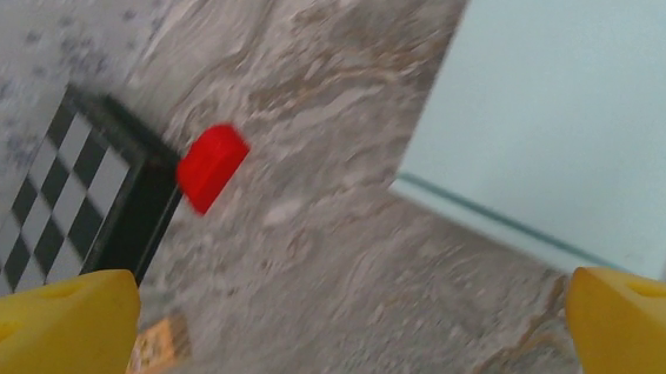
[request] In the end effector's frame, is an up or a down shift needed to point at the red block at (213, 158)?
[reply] Down
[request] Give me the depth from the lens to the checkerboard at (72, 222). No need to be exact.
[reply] Approximately 37 centimetres
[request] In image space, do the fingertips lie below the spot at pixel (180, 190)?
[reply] Yes
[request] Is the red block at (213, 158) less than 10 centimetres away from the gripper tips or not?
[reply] No
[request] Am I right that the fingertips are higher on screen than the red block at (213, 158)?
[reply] No
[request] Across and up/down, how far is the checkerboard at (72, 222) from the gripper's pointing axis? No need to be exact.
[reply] 22 centimetres to the left; 16 centimetres down
